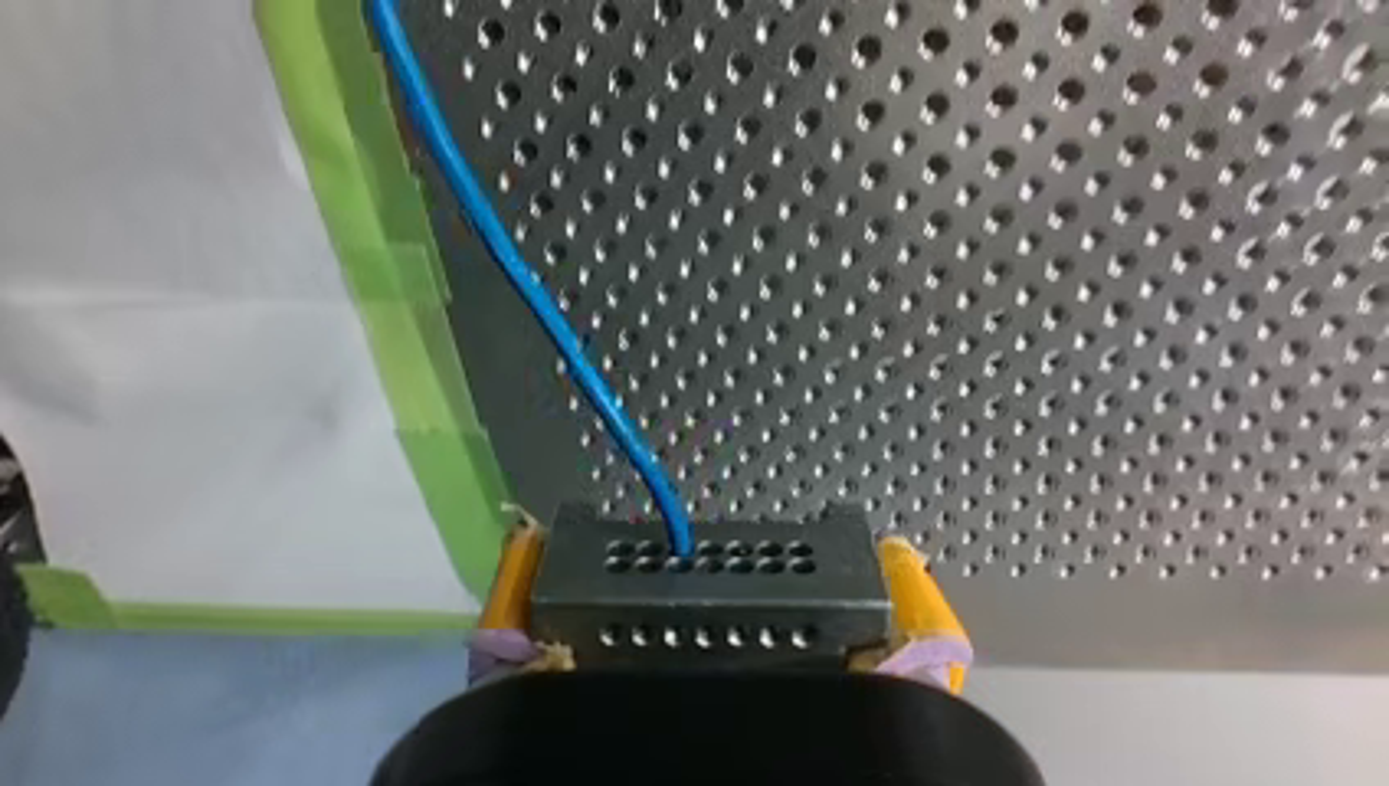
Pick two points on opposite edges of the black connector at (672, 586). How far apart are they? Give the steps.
True size ≈ 4.1 cm
Edge pixels: (532, 586), (882, 586)
Size in the image = 882 - 532 = 350 px
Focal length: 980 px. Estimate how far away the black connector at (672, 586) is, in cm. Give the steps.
Depth = focal length · true size / size in the image = 980 · 4.1 / 350 = 11.5 cm
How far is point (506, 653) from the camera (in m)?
0.115
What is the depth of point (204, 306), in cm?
42.9
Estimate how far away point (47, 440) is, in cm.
51.8
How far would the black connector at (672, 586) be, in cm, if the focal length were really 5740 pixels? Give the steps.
Depth = focal length · true size / size in the image = 5740 · 4.1 / 350 = 67.2 cm
